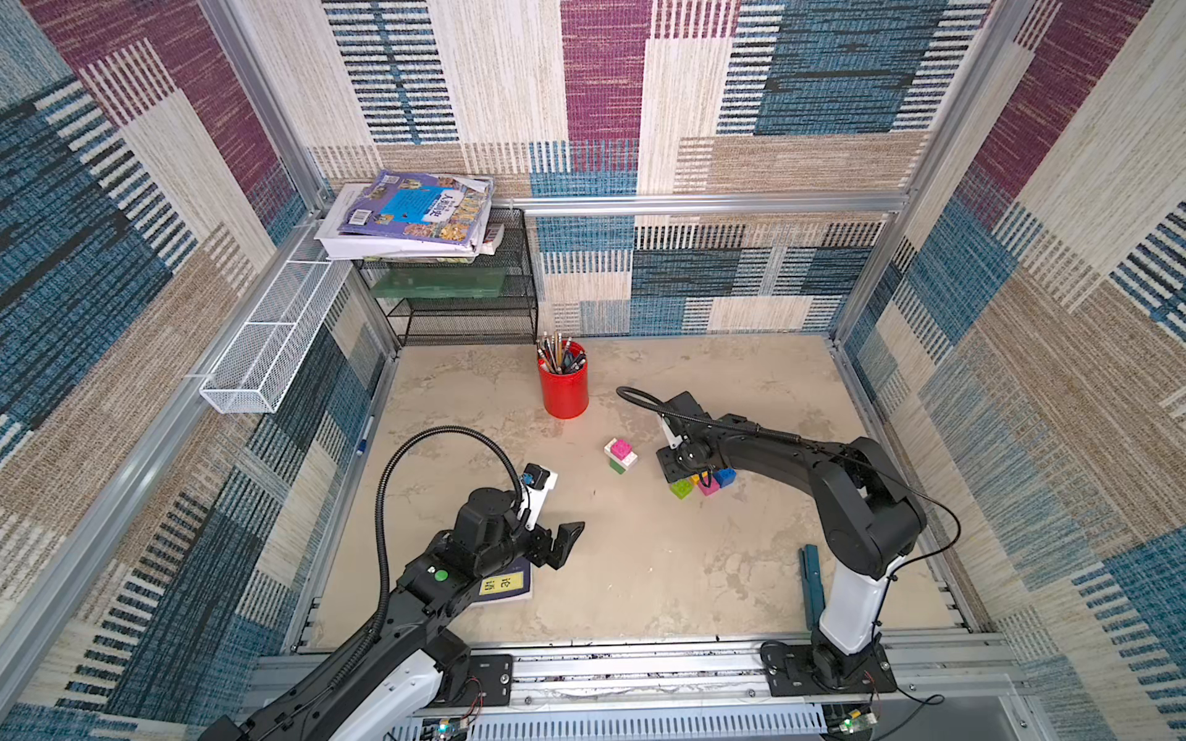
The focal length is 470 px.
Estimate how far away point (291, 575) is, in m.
0.863
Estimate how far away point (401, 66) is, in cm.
77.1
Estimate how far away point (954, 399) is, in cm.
88.3
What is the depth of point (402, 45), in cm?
74.5
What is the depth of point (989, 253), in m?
0.787
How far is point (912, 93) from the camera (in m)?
0.823
